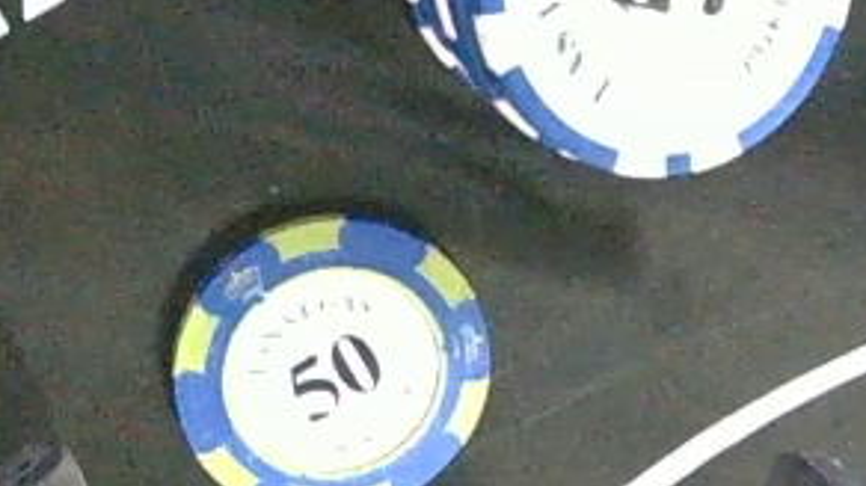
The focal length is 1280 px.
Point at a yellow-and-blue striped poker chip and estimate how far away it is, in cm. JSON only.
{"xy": [333, 354], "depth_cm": 15.8}
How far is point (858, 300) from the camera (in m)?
0.18
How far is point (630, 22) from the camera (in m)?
0.12
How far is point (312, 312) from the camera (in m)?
0.15
